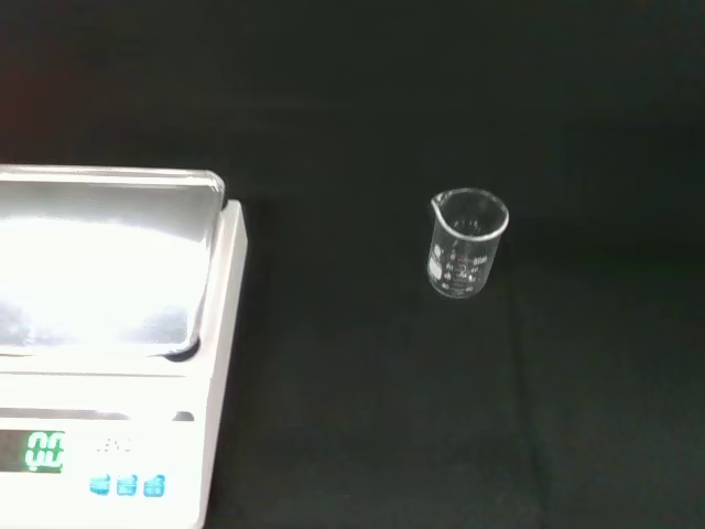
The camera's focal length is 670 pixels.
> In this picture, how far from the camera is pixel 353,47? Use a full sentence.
In camera coordinates, pixel 353,47 has a depth of 67.2 centimeters.
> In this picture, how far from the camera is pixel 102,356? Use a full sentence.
In camera coordinates, pixel 102,356 has a depth of 42.3 centimeters.
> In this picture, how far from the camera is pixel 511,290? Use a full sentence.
In camera coordinates, pixel 511,290 has a depth of 54.3 centimeters.
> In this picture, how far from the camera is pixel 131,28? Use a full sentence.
In camera coordinates, pixel 131,28 has a depth of 66.1 centimeters.
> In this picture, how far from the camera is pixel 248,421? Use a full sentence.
In camera coordinates, pixel 248,421 has a depth of 46.5 centimeters.
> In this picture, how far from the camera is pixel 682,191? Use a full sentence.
In camera coordinates, pixel 682,191 has a depth of 62.2 centimeters.
